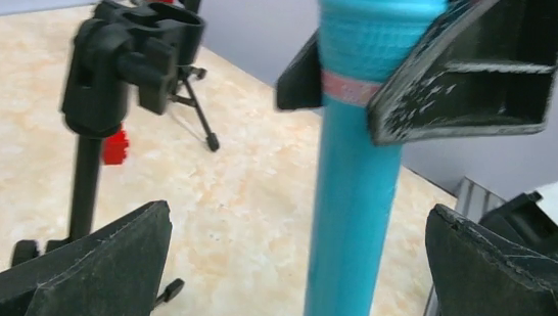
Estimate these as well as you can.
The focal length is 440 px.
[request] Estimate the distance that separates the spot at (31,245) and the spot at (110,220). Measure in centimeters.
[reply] about 22.6 centimetres
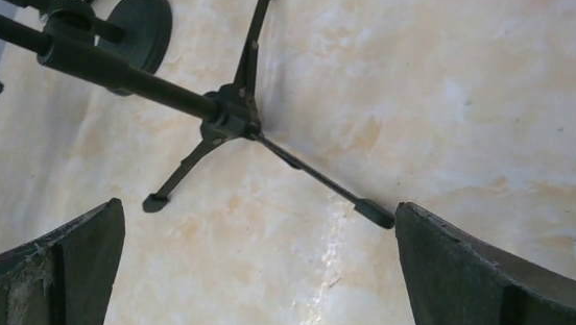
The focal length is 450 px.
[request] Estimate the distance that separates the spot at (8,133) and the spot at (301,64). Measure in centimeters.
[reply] about 49.4 centimetres
